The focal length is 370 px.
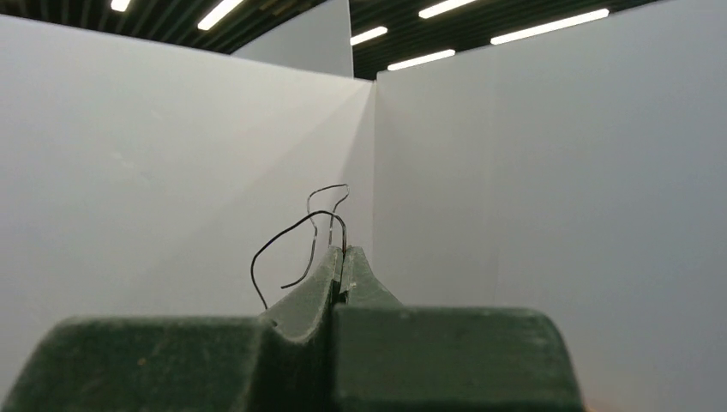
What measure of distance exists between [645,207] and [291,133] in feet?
2.528

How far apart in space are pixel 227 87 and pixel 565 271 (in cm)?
82.7

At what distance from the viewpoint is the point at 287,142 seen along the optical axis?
37.68 inches

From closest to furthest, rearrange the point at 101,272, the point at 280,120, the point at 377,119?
the point at 101,272 < the point at 280,120 < the point at 377,119

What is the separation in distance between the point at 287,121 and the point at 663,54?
769 millimetres

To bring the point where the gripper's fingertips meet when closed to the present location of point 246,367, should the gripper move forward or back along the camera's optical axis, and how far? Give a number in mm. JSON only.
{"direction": "back", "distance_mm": 116}

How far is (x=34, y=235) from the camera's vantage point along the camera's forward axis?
679mm

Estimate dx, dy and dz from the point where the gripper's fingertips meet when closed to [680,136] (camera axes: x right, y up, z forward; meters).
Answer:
(0.512, 0.134, 0.437)

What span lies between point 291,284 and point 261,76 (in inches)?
21.24

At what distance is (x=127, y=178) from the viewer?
756 millimetres

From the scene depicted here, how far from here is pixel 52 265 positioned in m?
0.699

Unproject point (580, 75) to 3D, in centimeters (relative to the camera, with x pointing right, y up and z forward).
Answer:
(40.7, 25.1, 69.2)

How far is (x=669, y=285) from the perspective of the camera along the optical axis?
1.970ft

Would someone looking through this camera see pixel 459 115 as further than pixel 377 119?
No

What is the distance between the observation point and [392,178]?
3.531ft

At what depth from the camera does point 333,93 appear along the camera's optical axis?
1.024 meters

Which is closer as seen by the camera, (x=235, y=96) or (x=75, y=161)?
(x=75, y=161)

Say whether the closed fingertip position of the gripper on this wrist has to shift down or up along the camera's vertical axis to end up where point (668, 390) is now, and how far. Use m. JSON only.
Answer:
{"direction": "down", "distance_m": 0.280}

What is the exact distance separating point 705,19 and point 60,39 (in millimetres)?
1076

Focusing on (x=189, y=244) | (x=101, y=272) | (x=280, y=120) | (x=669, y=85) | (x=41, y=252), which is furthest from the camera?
(x=280, y=120)

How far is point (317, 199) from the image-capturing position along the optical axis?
103.0cm

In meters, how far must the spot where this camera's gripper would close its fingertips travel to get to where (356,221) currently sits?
0.970

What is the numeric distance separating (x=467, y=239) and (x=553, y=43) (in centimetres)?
45.4

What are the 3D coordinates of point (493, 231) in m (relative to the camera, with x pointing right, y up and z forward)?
(0.294, -0.049, 0.844)

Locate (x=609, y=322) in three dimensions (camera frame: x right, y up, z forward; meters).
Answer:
(0.446, -0.204, 0.670)

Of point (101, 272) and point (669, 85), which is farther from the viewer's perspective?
point (101, 272)

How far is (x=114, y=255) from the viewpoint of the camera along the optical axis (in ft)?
2.482
